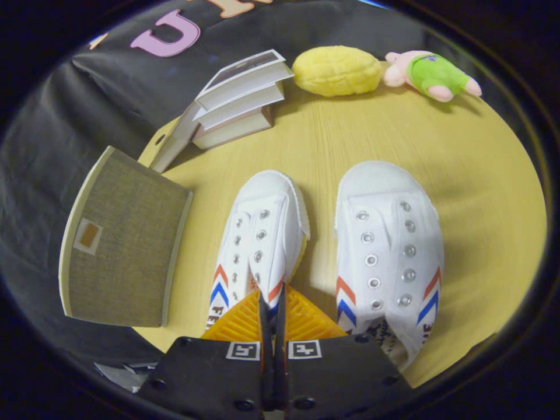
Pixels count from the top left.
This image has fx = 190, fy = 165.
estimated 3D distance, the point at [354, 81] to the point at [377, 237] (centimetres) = 28
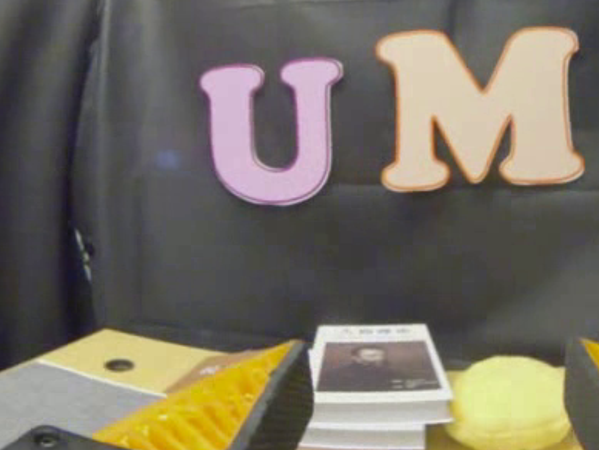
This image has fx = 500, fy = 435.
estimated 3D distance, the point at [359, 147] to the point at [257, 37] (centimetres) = 36
